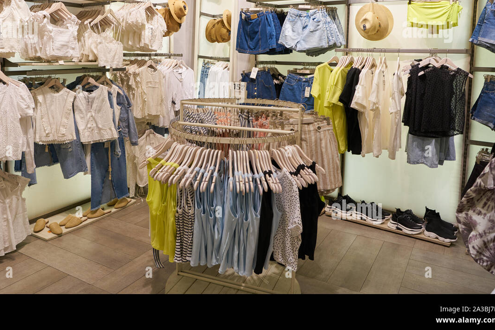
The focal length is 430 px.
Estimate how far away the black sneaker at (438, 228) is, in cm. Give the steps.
Edges: (424, 226), (457, 237)
Actual span parallel to the image plane ≈ 30.8 cm
Apparent span = sqrt((457 - 424)^2 + (237 - 226)^2) = 35 px
Depth = focal length * actual span / apparent span = 430 * 30.8 / 35 = 378.4 cm
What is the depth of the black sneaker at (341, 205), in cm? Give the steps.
Edges: (326, 207), (356, 207)
Actual span parallel to the image plane ≈ 31.2 cm
Apparent span = 356 - 326 = 30 px
Depth = focal length * actual span / apparent span = 430 * 31.2 / 30 = 447.2 cm
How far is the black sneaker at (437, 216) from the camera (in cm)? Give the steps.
Edges: (424, 215), (457, 229)
Actual span parallel to the image plane ≈ 33.7 cm
Apparent span = sqrt((457 - 424)^2 + (229 - 215)^2) = 36 px
Depth = focal length * actual span / apparent span = 430 * 33.7 / 36 = 402.5 cm
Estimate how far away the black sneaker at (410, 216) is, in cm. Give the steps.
Edges: (396, 208), (424, 223)
Actual span parallel to the image plane ≈ 28.9 cm
Apparent span = sqrt((424 - 396)^2 + (223 - 208)^2) = 32 px
Depth = focal length * actual span / apparent span = 430 * 28.9 / 32 = 388.3 cm
